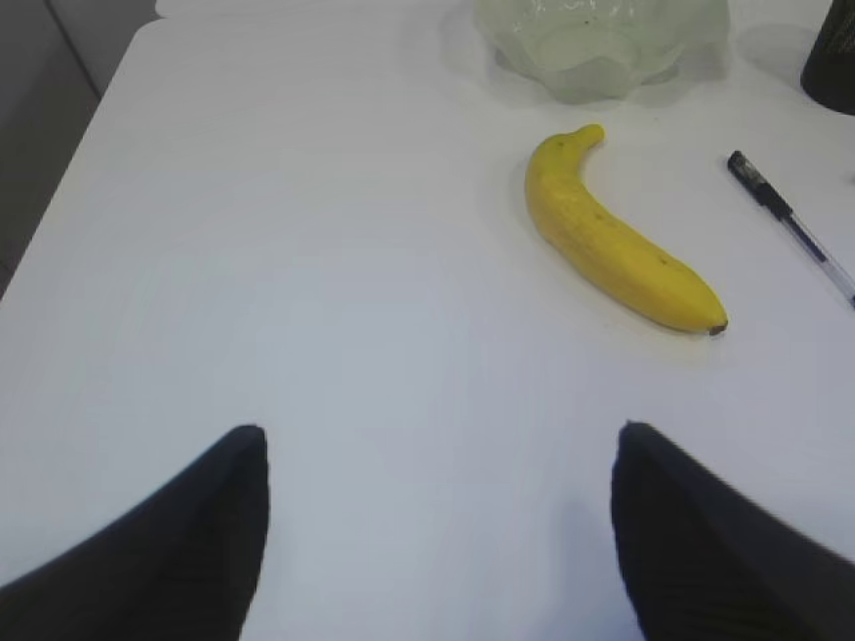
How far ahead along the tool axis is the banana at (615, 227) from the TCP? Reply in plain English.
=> Roughly 306mm ahead of the tips.
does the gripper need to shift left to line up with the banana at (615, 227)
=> No.
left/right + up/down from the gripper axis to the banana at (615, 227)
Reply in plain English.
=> Shift 114mm to the right and 32mm down.
